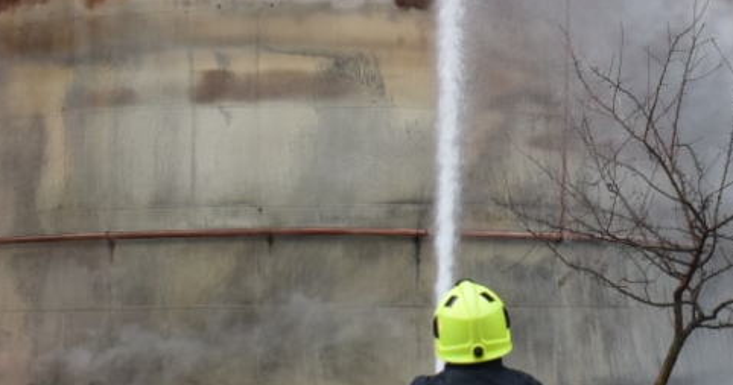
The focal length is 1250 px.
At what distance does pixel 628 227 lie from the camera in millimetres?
16755

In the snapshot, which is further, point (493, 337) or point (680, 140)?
point (680, 140)

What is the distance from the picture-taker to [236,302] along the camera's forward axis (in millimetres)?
15587

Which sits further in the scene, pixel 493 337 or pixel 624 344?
pixel 624 344

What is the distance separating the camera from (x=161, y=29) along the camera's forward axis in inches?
643

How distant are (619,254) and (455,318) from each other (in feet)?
39.7

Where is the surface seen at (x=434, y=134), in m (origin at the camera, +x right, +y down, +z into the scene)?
(0.87, -0.73, 15.96)

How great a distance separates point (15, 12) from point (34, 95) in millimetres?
1149

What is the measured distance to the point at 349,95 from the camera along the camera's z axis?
15924 mm

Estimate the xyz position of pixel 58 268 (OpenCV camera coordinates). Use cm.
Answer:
(-377, 96, 1639)

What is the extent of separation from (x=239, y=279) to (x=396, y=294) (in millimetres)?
1895

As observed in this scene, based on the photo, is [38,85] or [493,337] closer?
[493,337]

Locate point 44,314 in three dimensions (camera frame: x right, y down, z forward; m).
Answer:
(-3.94, 1.52, 16.38)

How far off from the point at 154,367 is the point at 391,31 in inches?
199

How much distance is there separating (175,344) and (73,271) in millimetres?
1689

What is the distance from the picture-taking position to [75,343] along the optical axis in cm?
1610

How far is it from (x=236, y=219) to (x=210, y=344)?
154 cm

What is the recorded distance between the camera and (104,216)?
16241 mm

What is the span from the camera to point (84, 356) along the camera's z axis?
16.0m

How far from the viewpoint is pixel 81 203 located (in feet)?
53.7

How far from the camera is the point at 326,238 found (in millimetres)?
15651
